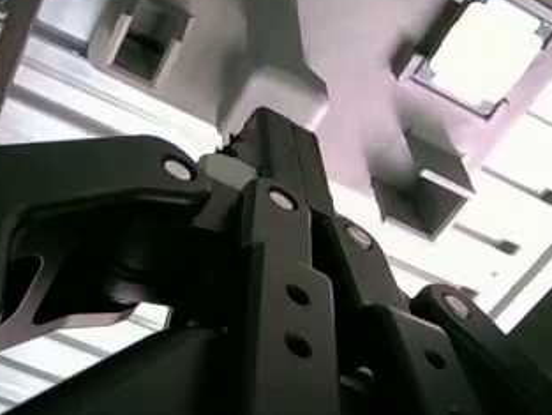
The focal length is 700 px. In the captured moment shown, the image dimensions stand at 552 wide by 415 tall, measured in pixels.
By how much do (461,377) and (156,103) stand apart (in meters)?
0.302

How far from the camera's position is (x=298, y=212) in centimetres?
12.3

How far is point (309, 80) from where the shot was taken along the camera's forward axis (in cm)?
22.2

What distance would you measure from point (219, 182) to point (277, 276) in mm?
37

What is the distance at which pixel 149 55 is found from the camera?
0.335 metres

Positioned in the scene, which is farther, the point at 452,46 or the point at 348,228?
the point at 452,46

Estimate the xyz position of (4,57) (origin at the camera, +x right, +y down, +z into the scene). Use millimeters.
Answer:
(-136, -75, 338)

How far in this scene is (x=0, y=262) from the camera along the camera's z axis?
0.260 ft

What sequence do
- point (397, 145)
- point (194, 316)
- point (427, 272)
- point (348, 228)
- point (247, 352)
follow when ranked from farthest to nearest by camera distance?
point (427, 272) → point (397, 145) → point (348, 228) → point (194, 316) → point (247, 352)

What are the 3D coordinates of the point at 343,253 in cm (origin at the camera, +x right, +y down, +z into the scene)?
(1.1, 0.8, 12.3)

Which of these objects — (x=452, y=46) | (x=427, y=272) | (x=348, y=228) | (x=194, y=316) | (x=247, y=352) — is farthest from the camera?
(x=427, y=272)

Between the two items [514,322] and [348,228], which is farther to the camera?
[514,322]

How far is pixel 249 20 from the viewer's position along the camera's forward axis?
1.101 feet

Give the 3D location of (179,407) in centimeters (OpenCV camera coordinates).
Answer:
(-1.1, 2.2, 7.7)

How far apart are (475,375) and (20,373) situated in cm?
43.3

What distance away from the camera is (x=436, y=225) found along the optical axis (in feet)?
1.218

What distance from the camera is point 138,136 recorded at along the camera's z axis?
120 mm

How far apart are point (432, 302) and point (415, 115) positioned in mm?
266

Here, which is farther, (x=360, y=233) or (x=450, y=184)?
(x=450, y=184)

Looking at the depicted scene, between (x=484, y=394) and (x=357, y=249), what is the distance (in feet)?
0.105

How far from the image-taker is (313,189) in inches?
5.60

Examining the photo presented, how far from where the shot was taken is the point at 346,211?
1.358 ft

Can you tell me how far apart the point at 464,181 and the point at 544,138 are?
0.205ft
